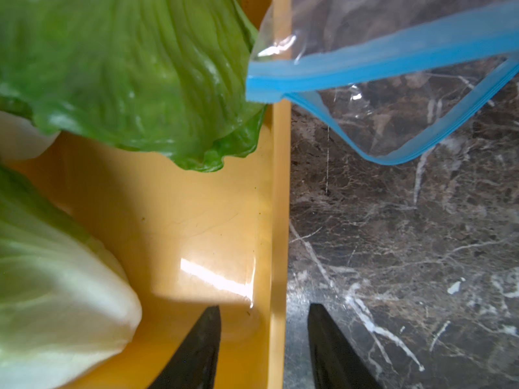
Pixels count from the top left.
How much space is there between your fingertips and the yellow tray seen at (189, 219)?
11.2 cm.
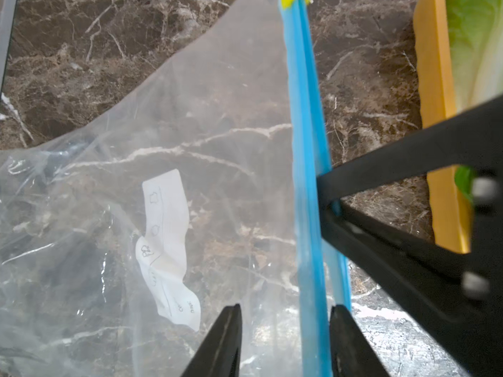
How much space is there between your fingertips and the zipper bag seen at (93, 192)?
27.5 cm.
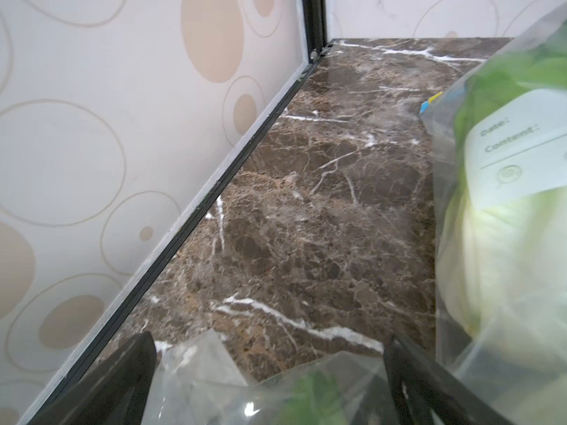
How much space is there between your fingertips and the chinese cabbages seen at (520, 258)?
12.5 cm.
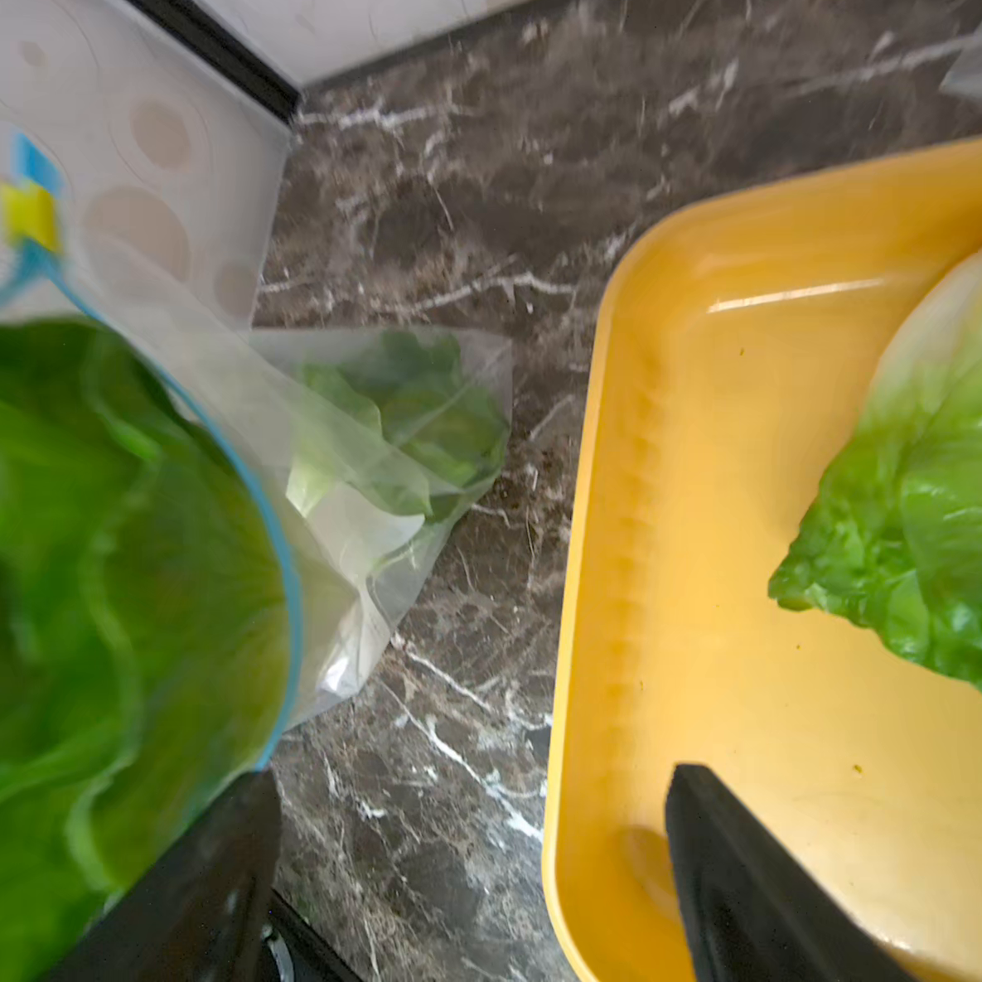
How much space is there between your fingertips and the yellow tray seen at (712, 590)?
24.7 cm.
